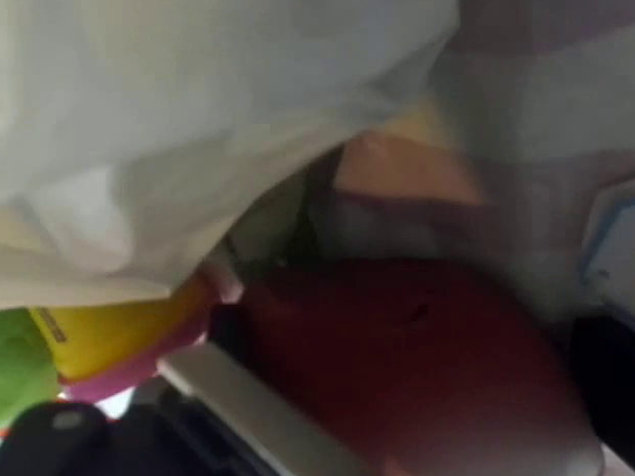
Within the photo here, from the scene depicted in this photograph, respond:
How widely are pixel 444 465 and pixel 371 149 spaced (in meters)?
0.068

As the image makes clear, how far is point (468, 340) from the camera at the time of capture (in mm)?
142

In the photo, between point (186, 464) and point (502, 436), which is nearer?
point (186, 464)

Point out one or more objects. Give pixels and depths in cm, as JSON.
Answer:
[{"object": "plastic bag", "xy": [189, 36], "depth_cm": 10.7}]

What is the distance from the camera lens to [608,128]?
136 mm

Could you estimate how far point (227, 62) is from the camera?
0.110 metres

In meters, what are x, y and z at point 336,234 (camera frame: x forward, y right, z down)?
(0.184, 0.005, -0.001)

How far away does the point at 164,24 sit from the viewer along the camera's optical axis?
0.344 feet

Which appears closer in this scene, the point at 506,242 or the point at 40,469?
the point at 40,469

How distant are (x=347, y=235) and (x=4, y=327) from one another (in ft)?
0.263

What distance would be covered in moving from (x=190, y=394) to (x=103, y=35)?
5.5 cm

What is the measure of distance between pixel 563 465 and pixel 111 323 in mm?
90

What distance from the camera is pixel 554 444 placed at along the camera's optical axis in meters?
0.138

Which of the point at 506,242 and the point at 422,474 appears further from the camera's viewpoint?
the point at 506,242

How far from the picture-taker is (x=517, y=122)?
143 mm

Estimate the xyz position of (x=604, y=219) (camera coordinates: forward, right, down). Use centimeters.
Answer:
(14.1, 5.2, -0.3)

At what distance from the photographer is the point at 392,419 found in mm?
130

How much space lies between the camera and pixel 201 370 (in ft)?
0.395
